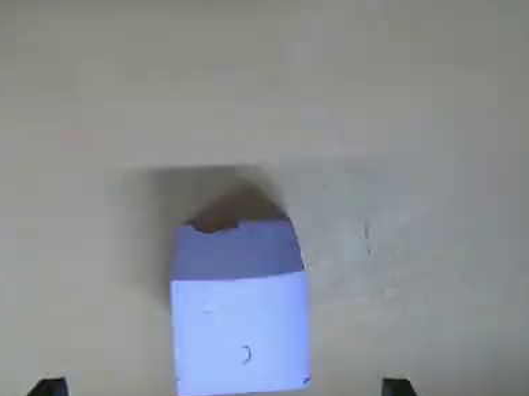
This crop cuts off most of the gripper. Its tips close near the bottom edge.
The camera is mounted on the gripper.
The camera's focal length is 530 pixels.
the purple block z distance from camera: 9 inches
